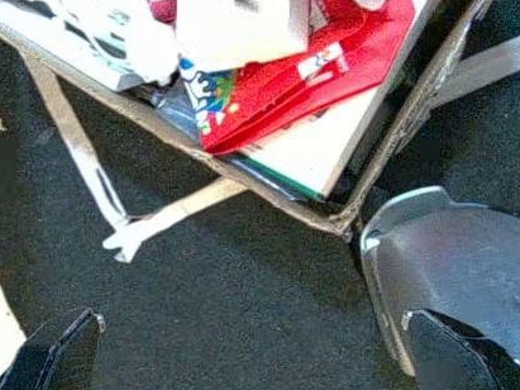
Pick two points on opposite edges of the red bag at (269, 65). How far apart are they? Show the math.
Physical size ≈ 19.4 cm
Opposite edges: (192, 101), (410, 1)
Size in the image = sqrt((410 - 192)^2 + (101 - 1)^2) = 240 px
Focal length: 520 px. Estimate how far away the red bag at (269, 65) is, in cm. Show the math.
Depth = focal length * physical size / size in the image = 520 * 19.4 / 240 = 42.0 cm
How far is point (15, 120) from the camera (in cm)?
65.2
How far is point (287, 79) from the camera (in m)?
0.421
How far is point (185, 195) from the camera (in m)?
0.622
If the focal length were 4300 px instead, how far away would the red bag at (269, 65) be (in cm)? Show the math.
Depth = focal length * physical size / size in the image = 4300 * 19.4 / 240 = 347.6 cm
